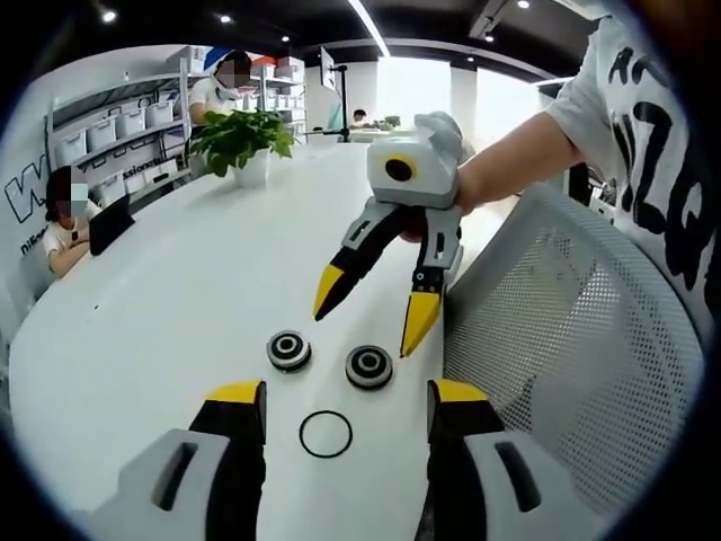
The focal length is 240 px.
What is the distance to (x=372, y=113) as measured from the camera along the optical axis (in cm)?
429.6

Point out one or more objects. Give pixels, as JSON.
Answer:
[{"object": "thin black rubber ring", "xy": [301, 434]}]

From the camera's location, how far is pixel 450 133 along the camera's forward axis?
0.16 metres

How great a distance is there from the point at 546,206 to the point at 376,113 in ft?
17.50

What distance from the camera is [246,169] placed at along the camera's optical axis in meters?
0.69

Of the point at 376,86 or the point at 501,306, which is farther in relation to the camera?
the point at 376,86

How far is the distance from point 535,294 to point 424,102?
5393mm

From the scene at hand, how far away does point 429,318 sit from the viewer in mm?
165

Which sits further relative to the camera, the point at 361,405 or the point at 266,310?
the point at 266,310

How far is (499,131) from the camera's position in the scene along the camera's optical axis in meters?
3.69

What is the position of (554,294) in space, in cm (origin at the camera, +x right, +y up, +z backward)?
(17.1, -1.7, -15.4)

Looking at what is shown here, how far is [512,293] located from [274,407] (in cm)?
25.3

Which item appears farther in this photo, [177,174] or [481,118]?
[481,118]

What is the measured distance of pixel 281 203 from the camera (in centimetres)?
57.3

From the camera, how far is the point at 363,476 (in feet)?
0.44

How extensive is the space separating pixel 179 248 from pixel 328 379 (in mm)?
439

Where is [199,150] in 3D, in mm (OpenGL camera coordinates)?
(-500, 395, -558)

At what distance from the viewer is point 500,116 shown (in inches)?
138.57
